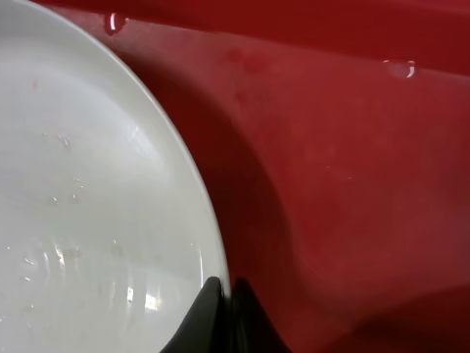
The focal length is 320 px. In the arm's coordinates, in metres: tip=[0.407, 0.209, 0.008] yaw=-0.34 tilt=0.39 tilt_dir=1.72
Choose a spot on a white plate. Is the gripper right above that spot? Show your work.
White plate: pixel (64, 197)
Spot straight below the gripper: (234, 274)
Error right in the image ~ -0.064 m
Error up in the image ~ 0.024 m
Image right, in the arm's axes = (cos(yaw), sin(yaw)) = (cos(-0.34), sin(-0.34)) = (0.943, -0.333)
Image up, in the arm's axes = (-sin(yaw), cos(yaw)) = (0.333, 0.943)
Move = error right * image right + error up * image up = -0.064 * (0.943, -0.333) + 0.024 * (0.333, 0.943) = (-0.052, 0.044) m
Target = tip + move = (0.407, 0.209) + (-0.052, 0.044) = (0.355, 0.253) m
Distance to move = sqrt((-0.052)**2 + 0.044**2) = 0.068 m
Lined up (within 0.02 m)? 0.068 >= 0.02, so no
